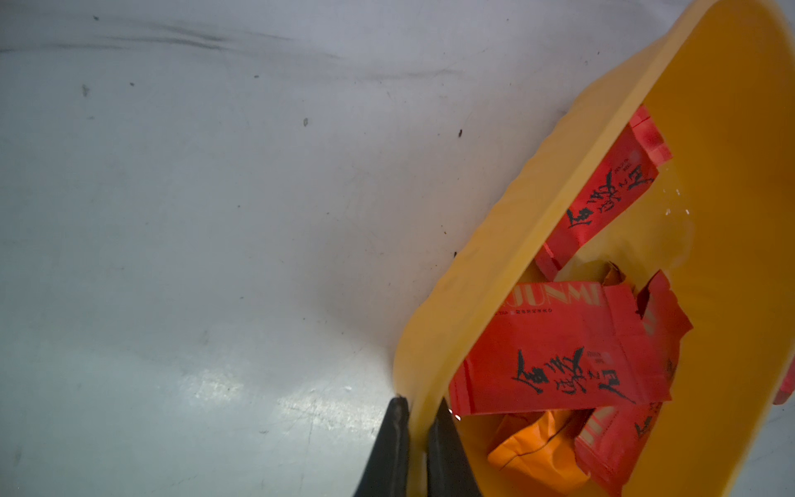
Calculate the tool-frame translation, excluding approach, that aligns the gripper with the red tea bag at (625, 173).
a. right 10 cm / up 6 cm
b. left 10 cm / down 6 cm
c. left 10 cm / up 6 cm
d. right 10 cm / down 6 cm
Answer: a. right 10 cm / up 6 cm
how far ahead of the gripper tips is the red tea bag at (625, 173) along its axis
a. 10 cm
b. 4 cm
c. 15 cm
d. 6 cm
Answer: d. 6 cm
